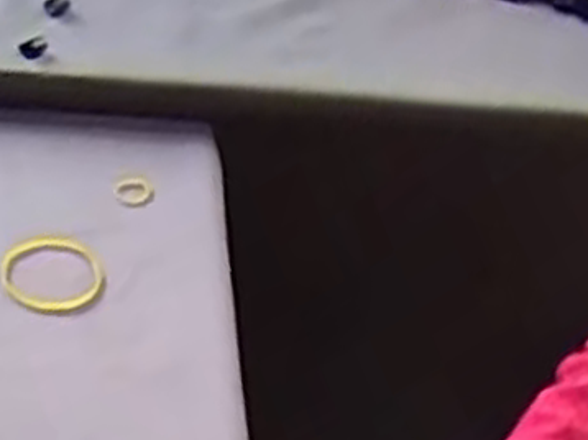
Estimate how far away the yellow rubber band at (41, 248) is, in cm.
50.9
